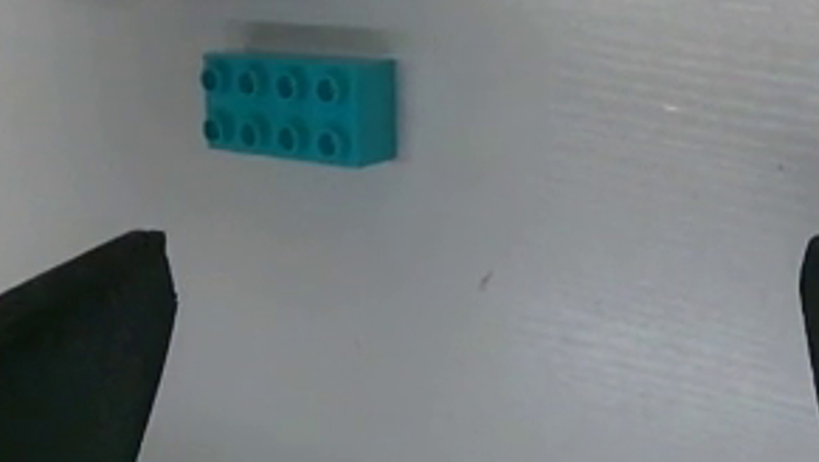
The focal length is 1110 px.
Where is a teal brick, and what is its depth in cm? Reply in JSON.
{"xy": [316, 111], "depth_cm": 33.3}
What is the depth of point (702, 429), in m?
0.301
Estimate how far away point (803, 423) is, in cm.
28.6
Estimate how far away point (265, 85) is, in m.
0.342
